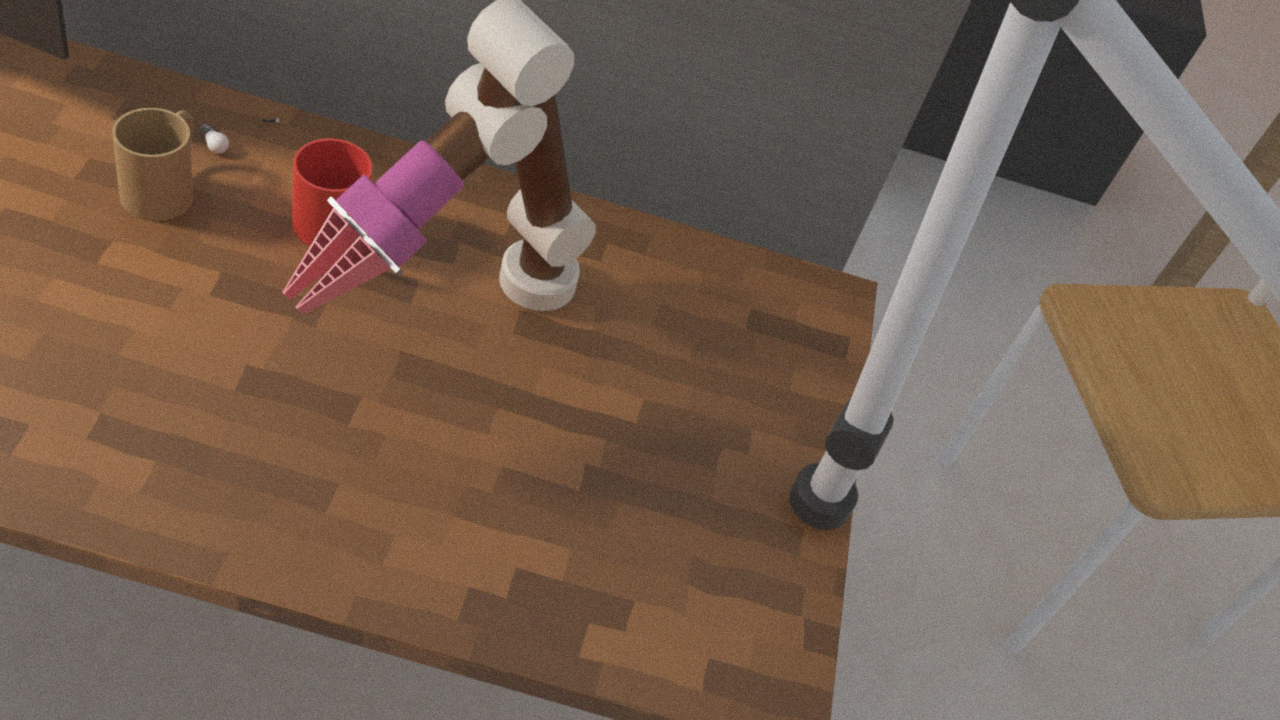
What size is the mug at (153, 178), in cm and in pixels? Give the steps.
Real size ≈ 12.5 cm
Endpoints: (153, 108), (153, 220)
Size in the image = 220 - 108 = 112 px
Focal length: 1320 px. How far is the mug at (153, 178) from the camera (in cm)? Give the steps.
Distance from the camera = focal length · real size / size in the image = 1320 · 12.5 / 112 = 147.3 cm
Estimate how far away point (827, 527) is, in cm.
140.8
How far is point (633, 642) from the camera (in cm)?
128.0
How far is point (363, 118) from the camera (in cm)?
201.4
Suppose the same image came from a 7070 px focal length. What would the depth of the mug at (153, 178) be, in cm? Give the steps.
Distance from the camera = focal length · real size / size in the image = 7070 · 12.5 / 112 = 789.1 cm
